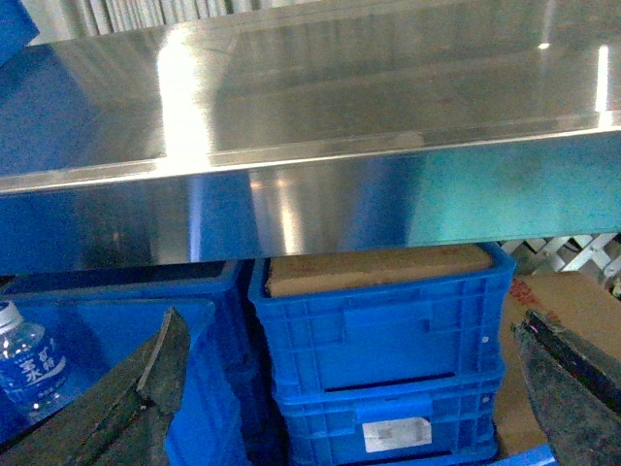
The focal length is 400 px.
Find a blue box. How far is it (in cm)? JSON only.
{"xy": [363, 337], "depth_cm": 47.8}
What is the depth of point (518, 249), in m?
0.97
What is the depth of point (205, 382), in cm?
43.1
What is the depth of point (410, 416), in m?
0.51
